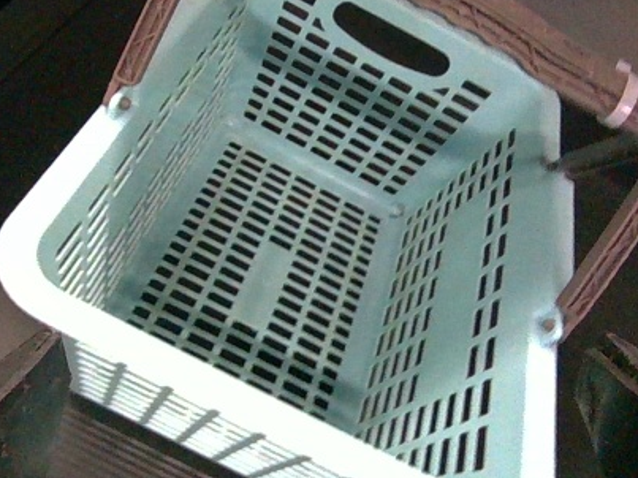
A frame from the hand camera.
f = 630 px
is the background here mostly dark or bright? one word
Dark
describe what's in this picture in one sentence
An empty pale green-white plastic basket with slotted sides and bottom sits among brown textured bars, with dark gripper fingers at the left and right edges.
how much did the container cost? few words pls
Can't tell from the photo
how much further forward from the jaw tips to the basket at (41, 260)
approximately 16.5 cm
